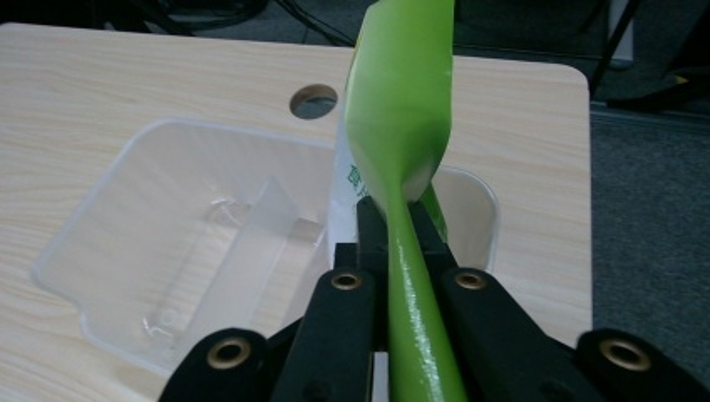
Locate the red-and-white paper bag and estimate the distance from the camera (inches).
red-and-white paper bag not found
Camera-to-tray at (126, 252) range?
around 9.8 inches
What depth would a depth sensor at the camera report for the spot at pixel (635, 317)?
around 30.7 inches
